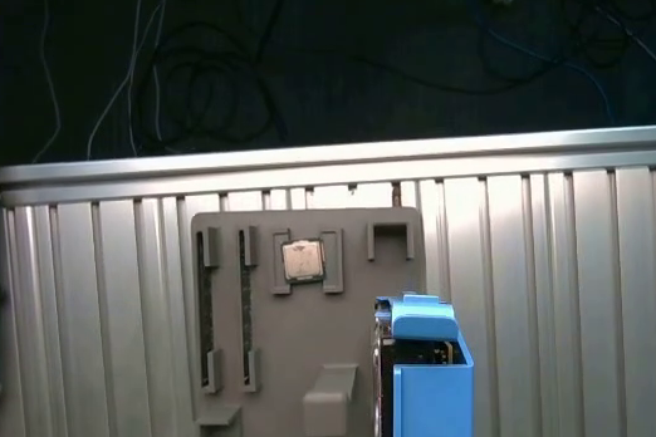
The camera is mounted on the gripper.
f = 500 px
The distance between the camera and the grey fixture tray at x=349, y=244 comes out to 45 cm.
The width across the CPU at x=300, y=261 works out to 3 cm.
As the crow flies, the grey fixture tray at x=349, y=244 to the CPU at x=300, y=261 is 5 cm.
From the lens, the CPU at x=300, y=261 is about 44 cm away.
